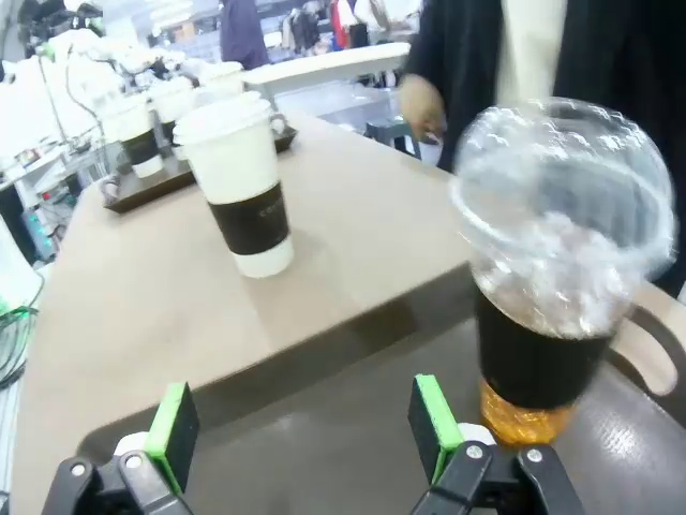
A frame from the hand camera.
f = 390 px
Is the spot at (586, 370) nearer than 10 cm to the camera or not? (yes/no)
no

Is the spot at (226, 75) nearer than 100 cm to the camera or not? (yes/no)
yes

Is the spot at (418, 77) nearer than 30 cm to the camera or not? (yes/no)
no

Is the spot at (554, 196) nearer than 20 cm to the camera or not? (yes/no)
yes

Is the spot at (232, 279) nearer than 70 cm to the camera or not? (yes/no)
yes

Is the spot at (577, 39) nearer than 17 cm to the camera or not? (yes/no)
no

Estimate depth: the spot at (182, 162). Answer in cm.
75.5

